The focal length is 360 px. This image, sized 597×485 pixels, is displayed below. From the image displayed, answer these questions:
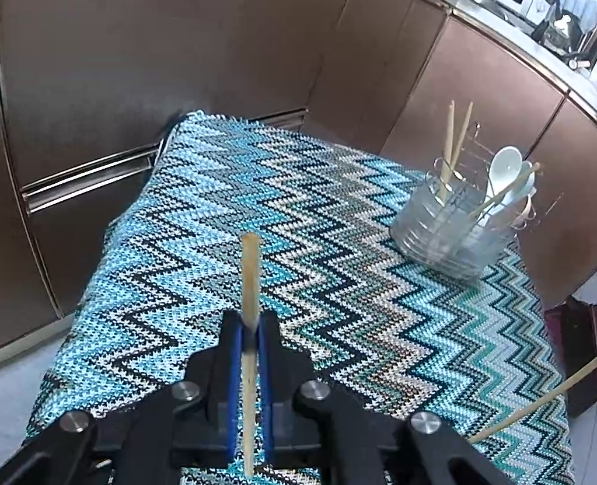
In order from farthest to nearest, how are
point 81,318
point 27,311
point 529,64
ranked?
1. point 529,64
2. point 27,311
3. point 81,318

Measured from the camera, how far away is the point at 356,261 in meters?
0.40

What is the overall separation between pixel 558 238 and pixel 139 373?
124.6 centimetres

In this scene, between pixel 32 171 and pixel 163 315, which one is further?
pixel 32 171

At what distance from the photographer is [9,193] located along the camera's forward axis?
1.076ft

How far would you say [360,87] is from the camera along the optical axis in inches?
32.77

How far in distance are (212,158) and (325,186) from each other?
0.505 feet

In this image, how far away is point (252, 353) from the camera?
0.12 meters

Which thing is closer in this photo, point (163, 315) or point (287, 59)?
point (163, 315)

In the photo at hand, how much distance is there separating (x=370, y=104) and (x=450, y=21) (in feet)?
1.39

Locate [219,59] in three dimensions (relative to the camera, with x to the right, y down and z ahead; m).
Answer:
(-0.107, -0.260, 0.451)

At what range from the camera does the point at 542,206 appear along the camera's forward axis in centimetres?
97.8

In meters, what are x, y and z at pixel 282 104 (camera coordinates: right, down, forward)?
(-0.026, -0.262, 0.650)

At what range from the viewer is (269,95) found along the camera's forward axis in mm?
599

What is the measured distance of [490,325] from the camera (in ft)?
1.35

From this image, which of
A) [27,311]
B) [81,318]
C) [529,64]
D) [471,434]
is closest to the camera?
[81,318]

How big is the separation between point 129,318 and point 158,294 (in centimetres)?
3.6

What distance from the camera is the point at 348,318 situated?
1.144 feet

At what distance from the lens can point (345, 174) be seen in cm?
50.5

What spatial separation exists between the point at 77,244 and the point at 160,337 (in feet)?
1.05

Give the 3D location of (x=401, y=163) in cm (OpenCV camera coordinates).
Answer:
(38.8, -28.8, 127.0)

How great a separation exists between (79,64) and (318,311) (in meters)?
0.36

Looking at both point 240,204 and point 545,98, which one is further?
point 545,98
